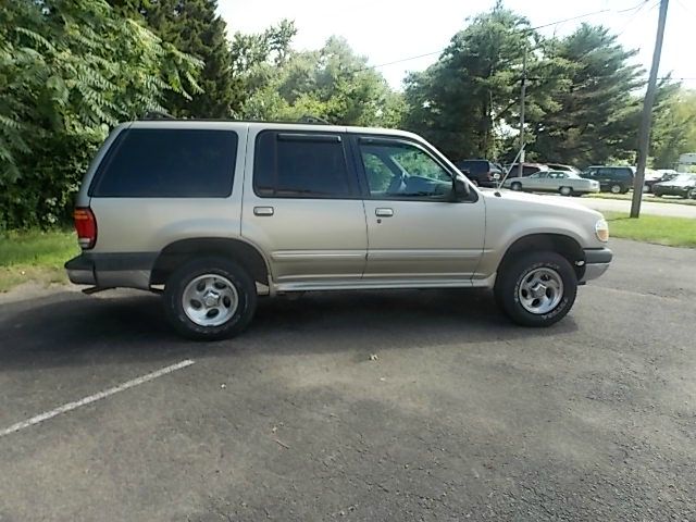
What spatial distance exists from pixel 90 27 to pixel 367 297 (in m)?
6.94

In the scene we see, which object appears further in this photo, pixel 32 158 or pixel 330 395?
pixel 32 158

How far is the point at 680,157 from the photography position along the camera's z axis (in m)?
52.2

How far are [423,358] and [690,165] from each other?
53104mm

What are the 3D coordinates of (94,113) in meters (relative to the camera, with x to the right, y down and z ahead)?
(-4.52, -2.62, 8.98)

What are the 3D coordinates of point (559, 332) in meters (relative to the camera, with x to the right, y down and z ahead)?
(2.14, 0.72, 5.12)

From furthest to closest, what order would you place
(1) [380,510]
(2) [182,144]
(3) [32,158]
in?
1. (3) [32,158]
2. (2) [182,144]
3. (1) [380,510]

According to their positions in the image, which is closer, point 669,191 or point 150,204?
point 150,204

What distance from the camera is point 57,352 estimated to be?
14.3 ft

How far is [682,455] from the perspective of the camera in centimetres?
299

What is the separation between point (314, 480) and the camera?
2713 millimetres

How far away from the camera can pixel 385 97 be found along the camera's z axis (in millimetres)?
36406

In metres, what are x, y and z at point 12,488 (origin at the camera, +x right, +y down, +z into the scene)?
(-1.72, 1.17, 2.58)

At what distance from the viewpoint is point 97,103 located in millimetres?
8633

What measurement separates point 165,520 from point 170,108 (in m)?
15.4

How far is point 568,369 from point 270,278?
2727 millimetres

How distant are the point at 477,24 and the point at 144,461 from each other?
142 feet

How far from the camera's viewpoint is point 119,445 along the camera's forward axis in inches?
118

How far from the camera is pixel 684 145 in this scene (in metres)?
57.2

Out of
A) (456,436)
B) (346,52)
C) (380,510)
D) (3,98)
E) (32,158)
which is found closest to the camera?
(380,510)

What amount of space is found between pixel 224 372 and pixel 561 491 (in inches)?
99.9

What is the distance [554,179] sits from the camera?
32625 mm

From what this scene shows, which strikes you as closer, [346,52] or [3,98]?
[3,98]
